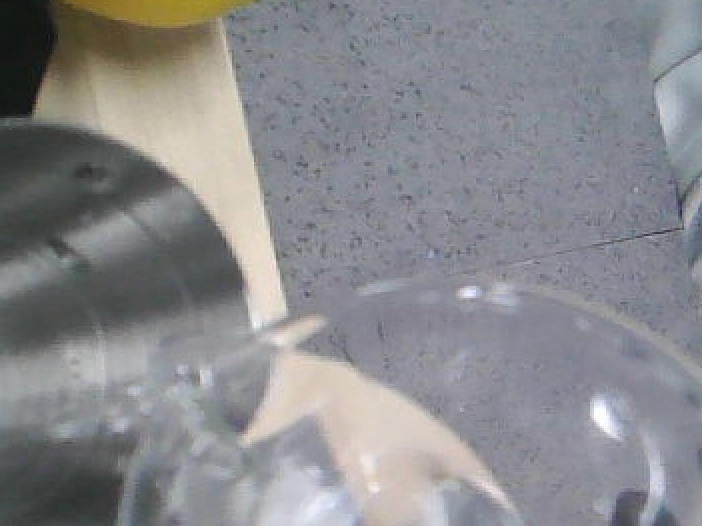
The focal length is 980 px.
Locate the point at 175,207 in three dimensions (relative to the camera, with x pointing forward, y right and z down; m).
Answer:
(0.112, -0.019, -0.006)

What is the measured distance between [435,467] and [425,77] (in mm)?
302

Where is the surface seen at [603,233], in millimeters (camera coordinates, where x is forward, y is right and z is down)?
(469, 123, -15)

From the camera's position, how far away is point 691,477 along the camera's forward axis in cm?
10.6

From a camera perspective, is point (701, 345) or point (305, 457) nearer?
point (305, 457)

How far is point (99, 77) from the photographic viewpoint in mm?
258

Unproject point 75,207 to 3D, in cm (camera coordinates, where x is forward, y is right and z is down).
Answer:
(11.1, -3.0, -0.6)

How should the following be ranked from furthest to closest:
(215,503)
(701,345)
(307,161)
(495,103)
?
(701,345) → (495,103) → (307,161) → (215,503)

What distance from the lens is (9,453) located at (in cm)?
11.2

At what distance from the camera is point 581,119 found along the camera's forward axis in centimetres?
47.4

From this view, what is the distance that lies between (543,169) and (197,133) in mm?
209

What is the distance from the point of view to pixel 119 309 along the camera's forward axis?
11.8 cm

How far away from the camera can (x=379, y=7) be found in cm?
37.5

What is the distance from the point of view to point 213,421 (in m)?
0.10

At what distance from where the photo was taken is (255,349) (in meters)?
0.10

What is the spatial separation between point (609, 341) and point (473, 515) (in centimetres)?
3.1

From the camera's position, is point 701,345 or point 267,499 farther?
point 701,345

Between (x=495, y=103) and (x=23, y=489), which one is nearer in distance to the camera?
(x=23, y=489)

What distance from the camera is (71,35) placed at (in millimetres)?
254

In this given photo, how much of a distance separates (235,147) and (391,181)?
8.9cm

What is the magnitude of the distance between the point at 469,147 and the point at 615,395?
0.969ft

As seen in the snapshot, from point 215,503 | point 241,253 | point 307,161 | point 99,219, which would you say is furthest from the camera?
point 307,161

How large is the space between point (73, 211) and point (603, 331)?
0.06 meters
